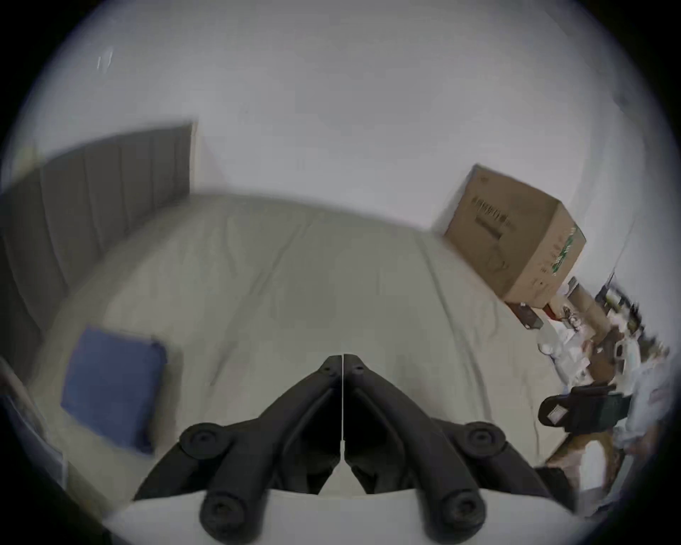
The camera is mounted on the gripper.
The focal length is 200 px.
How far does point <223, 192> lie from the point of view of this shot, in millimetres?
That's 897 millimetres.

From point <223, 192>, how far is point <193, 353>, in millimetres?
Around 925 millimetres, point to point.

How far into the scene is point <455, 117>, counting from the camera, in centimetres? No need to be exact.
Looks like 74 centimetres.

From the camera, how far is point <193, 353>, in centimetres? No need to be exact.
I'd estimate 27 centimetres.

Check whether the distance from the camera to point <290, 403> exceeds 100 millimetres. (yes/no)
No.

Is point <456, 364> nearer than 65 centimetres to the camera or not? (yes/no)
Yes.

